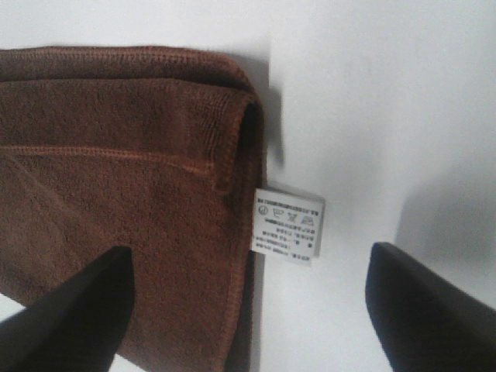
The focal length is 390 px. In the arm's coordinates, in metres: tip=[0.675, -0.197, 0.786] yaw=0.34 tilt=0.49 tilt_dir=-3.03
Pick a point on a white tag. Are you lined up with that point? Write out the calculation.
White tag: at (287, 225)
Spot straight below the gripper: (275, 245)
Error right in the picture ~ 0.003 m
Error up in the picture ~ 0.008 m
Picture right, in the arm's axes = (cos(yaw), sin(yaw)) = (cos(0.34), sin(0.34)) = (0.943, 0.333)
Picture up, in the arm's axes = (-sin(yaw), cos(yaw)) = (-0.333, 0.943)
Move = error right * picture right + error up * picture up = 0.003 * (0.943, 0.333) + 0.008 * (-0.333, 0.943) = (0.000, 0.009) m
Target = tip + move = (0.675, -0.197) + (0.000, 0.009) = (0.675, -0.188) m
Distance to move = sqrt(0.000**2 + 0.009**2) = 0.009 m
Lined up (within 0.02 m)? 0.009 < 0.02, so yes
